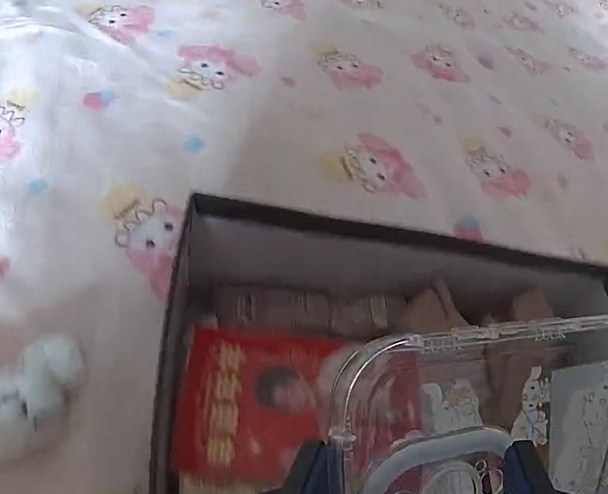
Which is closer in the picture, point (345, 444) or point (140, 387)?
point (345, 444)

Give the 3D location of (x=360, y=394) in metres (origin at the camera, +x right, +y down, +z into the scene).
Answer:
(0.013, 0.034, 0.109)

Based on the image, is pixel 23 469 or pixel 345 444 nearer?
pixel 345 444

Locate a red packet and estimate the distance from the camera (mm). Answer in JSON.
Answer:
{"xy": [252, 399], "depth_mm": 260}

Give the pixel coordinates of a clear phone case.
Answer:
(521,399)

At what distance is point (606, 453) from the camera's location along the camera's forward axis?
0.121m

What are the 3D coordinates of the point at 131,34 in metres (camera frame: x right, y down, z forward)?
(-0.202, -0.241, 0.489)

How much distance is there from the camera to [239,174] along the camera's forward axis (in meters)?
0.406

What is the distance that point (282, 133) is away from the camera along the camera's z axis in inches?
17.57

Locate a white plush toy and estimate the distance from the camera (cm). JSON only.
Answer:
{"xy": [15, 391], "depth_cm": 23.5}

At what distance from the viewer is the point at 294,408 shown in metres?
0.260

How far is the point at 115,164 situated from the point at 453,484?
36.3 centimetres

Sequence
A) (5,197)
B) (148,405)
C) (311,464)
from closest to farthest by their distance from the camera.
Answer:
(311,464) < (148,405) < (5,197)

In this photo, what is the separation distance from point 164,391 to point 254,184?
22.9cm

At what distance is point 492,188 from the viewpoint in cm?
48.6

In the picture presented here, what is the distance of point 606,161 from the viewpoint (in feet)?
1.865

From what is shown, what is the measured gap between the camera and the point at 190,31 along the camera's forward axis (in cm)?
51.4

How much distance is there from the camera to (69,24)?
47.8 centimetres

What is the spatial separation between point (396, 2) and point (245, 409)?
697 millimetres

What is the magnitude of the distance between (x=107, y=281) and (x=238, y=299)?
99 mm

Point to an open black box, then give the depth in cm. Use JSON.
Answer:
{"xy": [387, 245], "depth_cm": 28.4}
